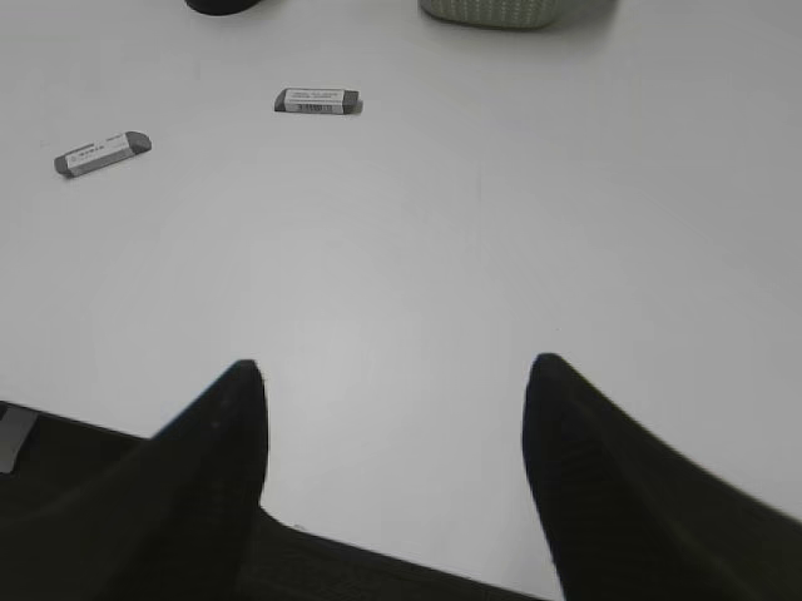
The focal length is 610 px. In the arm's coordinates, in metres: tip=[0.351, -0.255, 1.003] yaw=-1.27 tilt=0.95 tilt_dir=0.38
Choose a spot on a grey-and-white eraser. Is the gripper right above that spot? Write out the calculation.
Grey-and-white eraser: at (120, 147)
Spot straight below the gripper: (438, 541)
Error right in the image ≈ -0.213 m
Error up in the image ≈ 0.264 m
Image right, in the arm's axes = (cos(yaw), sin(yaw)) = (cos(-1.27), sin(-1.27)) = (0.296, -0.955)
Image up, in the arm's axes = (-sin(yaw), cos(yaw)) = (0.955, 0.296)
Move = error right * image right + error up * image up = -0.213 * (0.296, -0.955) + 0.264 * (0.955, 0.296) = (0.189, 0.282) m
New position = tip + move = (0.351, -0.255) + (0.189, 0.282) = (0.540, 0.027) m
Length of the move = sqrt(0.189^2 + 0.282^2) = 0.339 m
Lined up (within 0.02 m)? 0.339 >= 0.02, so no
